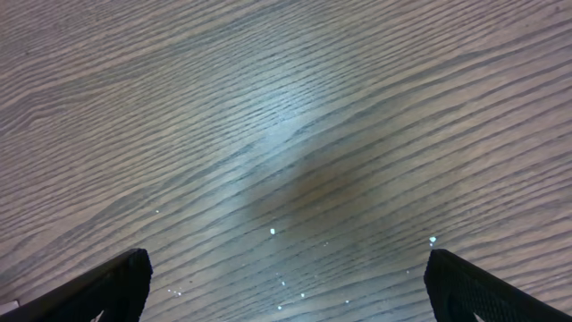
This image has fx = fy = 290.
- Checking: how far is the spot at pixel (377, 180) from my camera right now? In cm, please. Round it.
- Roughly 21 centimetres.
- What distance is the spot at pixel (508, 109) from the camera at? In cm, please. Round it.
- Roughly 20 centimetres from the viewpoint.
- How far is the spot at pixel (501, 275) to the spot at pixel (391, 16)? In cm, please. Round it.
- ~20 centimetres
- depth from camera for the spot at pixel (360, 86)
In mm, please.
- It's 209 millimetres away.
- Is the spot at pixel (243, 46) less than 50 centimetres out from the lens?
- yes
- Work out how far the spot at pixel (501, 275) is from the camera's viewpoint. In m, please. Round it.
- Somewhere near 0.21 metres.
